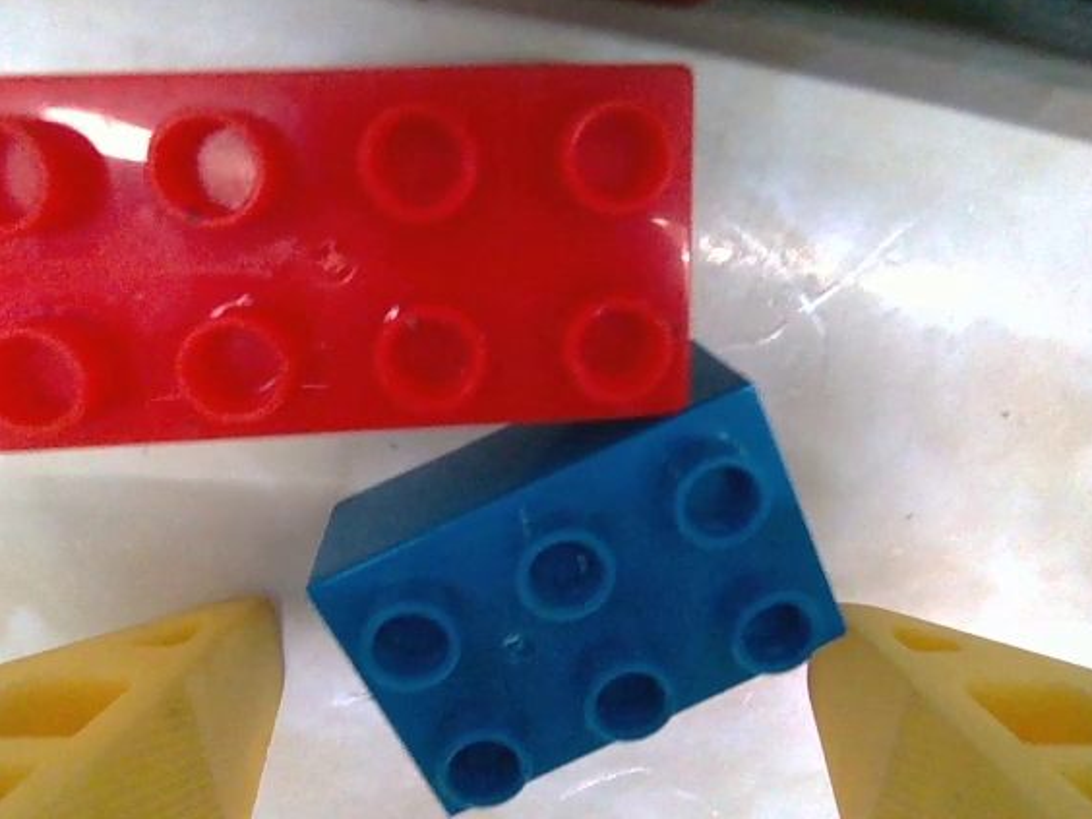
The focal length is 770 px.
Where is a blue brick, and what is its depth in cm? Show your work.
Pixel: (574, 626)
Endpoints: (362, 679), (791, 482)
Size in the image = √((791 - 362)² + (679 - 482)²) = 472 px
Actual size ≈ 4.6 cm
Distance from the camera = focal length × actual size / size in the image = 770 × 4.6 / 472 = 7.5 cm
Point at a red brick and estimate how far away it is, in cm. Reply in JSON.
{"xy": [322, 248], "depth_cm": 6.5}
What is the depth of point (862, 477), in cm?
9.8
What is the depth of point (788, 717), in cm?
10.6
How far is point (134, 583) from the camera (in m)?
0.09
